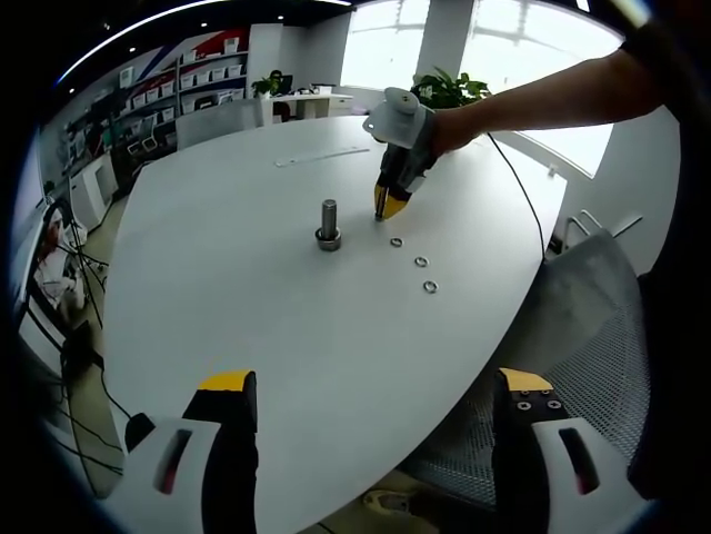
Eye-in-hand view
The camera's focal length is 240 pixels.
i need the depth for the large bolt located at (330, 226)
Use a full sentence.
In this image, the depth of the large bolt located at (330, 226) is roughly 0.297 meters.
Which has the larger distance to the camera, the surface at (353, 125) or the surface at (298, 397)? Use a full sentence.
Between the surface at (353, 125) and the surface at (298, 397), the object deeper in the scene is the surface at (353, 125).
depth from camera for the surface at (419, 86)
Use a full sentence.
The distance from the camera to the surface at (419, 86) is 0.753 meters.
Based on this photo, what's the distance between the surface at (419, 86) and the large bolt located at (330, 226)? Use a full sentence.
The distance separating the surface at (419, 86) and the large bolt located at (330, 226) is roughly 0.904 meters.
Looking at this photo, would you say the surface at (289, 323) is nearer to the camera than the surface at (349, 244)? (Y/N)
Y
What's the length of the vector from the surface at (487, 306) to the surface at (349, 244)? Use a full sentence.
Taking depth into account, the surface at (487, 306) and the surface at (349, 244) are 0.208 meters apart.
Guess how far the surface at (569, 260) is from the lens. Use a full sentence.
Measured from the camera, the surface at (569, 260) is 0.312 meters away.
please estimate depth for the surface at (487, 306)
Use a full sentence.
Seen from the camera, the surface at (487, 306) lies at a depth of 0.279 meters.
